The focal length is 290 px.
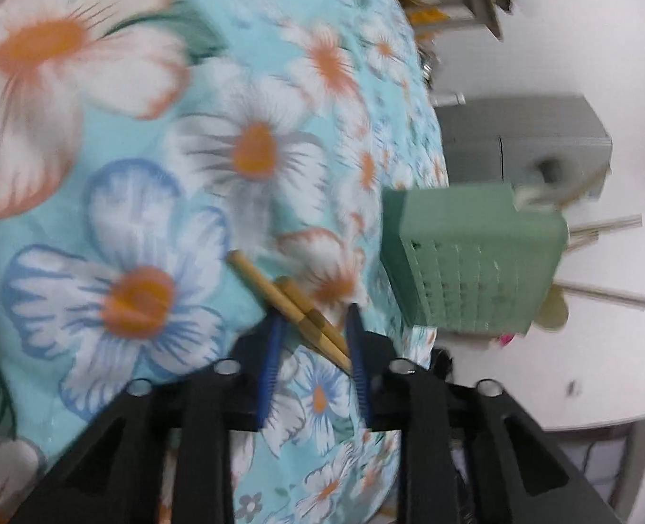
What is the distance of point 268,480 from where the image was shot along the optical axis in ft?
0.343

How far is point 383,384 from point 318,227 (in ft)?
0.203

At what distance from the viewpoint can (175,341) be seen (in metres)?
0.065

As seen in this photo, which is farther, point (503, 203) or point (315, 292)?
point (503, 203)

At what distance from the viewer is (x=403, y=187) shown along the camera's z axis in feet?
0.792

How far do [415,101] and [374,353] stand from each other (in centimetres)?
28.6

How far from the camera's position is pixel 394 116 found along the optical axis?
0.668 feet

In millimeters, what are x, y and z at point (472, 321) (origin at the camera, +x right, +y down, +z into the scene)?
(156, 64, 270)

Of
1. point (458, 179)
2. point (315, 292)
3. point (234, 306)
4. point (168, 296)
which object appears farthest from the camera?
point (458, 179)

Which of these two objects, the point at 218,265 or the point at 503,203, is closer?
the point at 218,265

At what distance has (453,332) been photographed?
174.2 centimetres

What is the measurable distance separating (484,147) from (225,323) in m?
2.017

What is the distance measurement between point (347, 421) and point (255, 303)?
12.6 cm

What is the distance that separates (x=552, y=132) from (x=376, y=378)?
2.129m

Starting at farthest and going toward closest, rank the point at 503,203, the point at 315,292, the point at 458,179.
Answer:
the point at 458,179
the point at 503,203
the point at 315,292

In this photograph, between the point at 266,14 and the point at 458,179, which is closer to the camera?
the point at 266,14

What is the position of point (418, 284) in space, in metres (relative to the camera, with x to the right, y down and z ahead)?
(0.083, 0.020, 0.242)

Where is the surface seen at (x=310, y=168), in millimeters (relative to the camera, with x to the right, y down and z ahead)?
(-4, -33, 101)

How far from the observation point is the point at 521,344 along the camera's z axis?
1.471 m

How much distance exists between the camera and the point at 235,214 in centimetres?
8.4

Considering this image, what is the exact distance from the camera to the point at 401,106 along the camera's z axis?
8.50 inches

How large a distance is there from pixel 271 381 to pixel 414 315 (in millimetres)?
249

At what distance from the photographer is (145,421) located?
0.050 m
